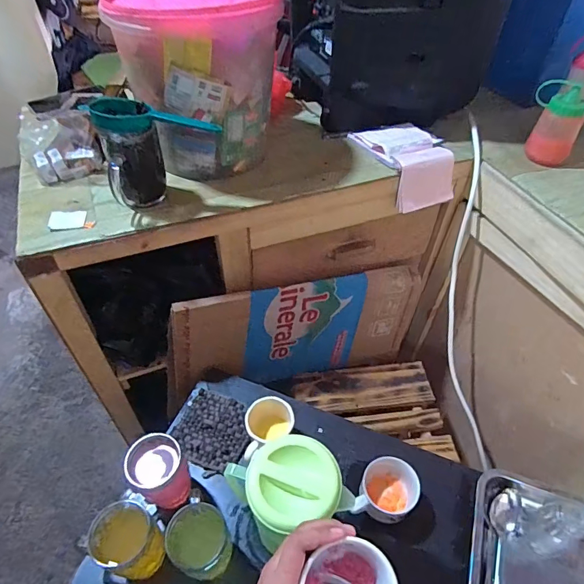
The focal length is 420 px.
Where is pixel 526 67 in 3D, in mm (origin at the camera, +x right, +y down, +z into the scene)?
(486, -463, 888)

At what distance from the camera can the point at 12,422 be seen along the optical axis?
4.998 ft

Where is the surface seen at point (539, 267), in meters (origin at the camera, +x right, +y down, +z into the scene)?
(0.425, -0.042, 0.723)

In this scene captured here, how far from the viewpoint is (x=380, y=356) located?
1.02 metres

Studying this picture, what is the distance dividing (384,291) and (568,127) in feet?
1.40

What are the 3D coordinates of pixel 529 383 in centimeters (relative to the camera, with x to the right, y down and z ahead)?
(46.9, 18.1, 82.5)

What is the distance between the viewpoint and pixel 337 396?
90.0cm

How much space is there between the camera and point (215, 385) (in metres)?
0.78

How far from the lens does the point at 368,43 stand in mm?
725

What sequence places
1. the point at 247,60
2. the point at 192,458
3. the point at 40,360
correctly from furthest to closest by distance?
the point at 40,360, the point at 192,458, the point at 247,60

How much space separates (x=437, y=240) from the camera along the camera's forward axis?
0.92 metres

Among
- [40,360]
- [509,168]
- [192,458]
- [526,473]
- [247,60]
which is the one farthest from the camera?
[40,360]

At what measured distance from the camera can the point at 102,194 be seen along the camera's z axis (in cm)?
68.9

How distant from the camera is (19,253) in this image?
0.58 metres

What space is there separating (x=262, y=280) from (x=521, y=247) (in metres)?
0.47

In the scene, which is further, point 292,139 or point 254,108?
point 292,139

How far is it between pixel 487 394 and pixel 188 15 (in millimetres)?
907

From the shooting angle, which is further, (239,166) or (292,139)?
(292,139)

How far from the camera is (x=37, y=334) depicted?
1771 millimetres

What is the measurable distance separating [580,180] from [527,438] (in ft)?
1.68

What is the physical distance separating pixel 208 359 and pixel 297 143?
449 millimetres

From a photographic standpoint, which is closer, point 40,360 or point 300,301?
point 300,301

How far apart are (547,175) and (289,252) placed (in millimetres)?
480
